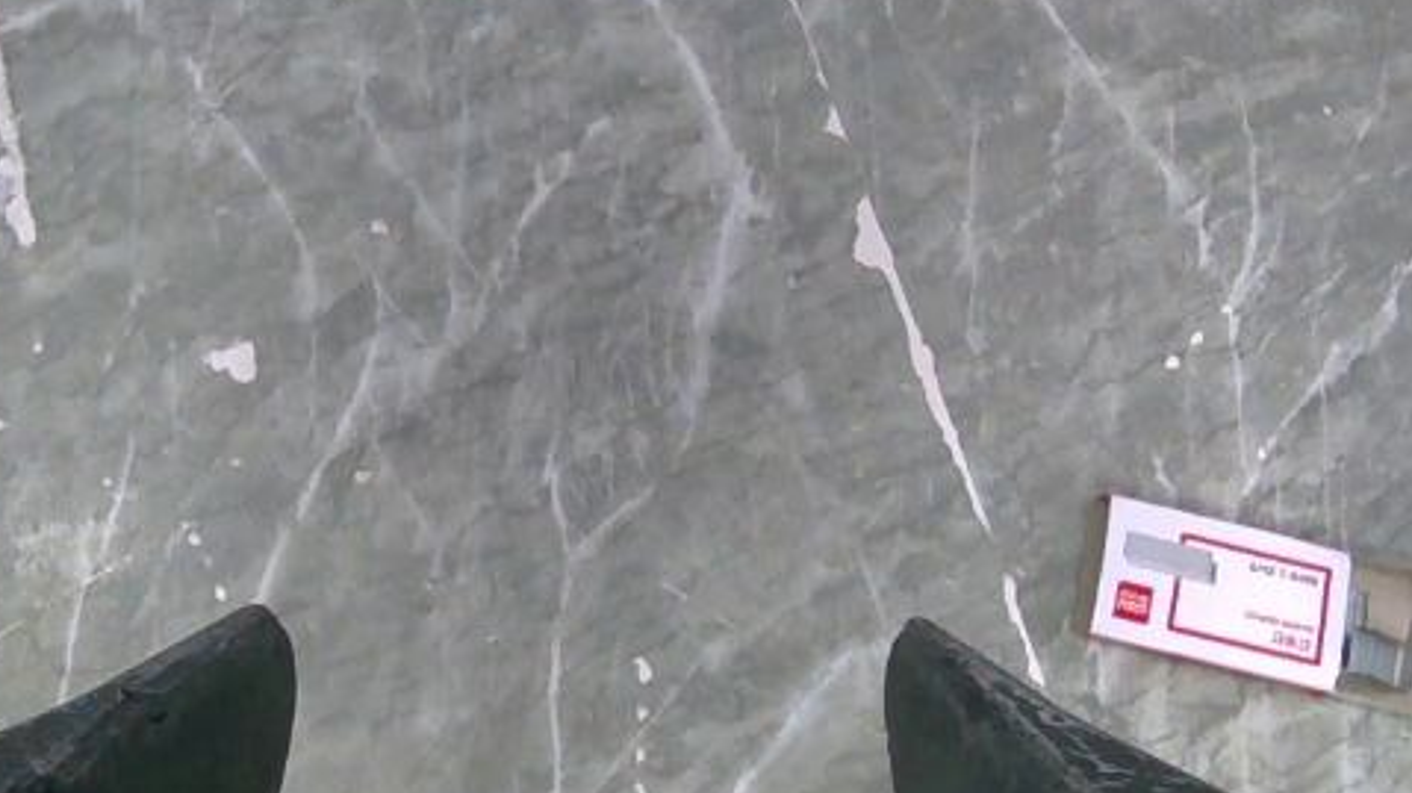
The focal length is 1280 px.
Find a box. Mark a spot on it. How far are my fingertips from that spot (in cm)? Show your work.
Where the fingertips would meet: pixel (584, 635), depth ≈ 14.9 cm
Box: pixel (1233, 596), depth ≈ 33.4 cm
Forward = object depth − fingertip depth = 33.4 − 14.9 = 18.5 cm
Right of the fingertips ≈ 16.3 cm
Down from the fingertips ≈ 1.2 cm
Straight-line distance = √(forward² + right² + down²) = √(18.5² + 16.3² + 1.2²) = 24.7 cm
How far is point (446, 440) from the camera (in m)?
0.340
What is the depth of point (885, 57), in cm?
37.2
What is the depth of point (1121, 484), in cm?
35.1
